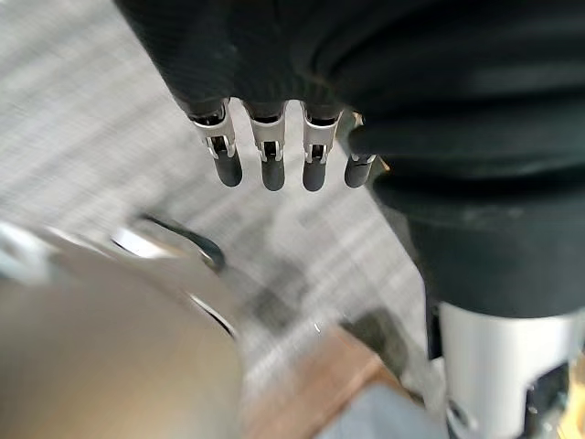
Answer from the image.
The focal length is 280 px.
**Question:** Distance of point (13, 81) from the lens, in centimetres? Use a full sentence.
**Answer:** The estimated depth of point (13, 81) from the camera is 46.9 cm.

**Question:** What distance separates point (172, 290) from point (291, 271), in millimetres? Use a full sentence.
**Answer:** The segment joining point (172, 290) and point (291, 271) has a length of 430 mm.

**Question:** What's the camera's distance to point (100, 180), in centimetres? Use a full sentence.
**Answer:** The camera is separated from point (100, 180) by 50.6 cm.

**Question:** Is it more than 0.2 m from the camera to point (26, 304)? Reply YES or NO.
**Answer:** NO.

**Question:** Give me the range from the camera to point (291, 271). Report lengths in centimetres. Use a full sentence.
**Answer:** The camera sees point (291, 271) at a depth of 60.9 cm.

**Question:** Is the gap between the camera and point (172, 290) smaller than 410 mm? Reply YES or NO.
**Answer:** YES.

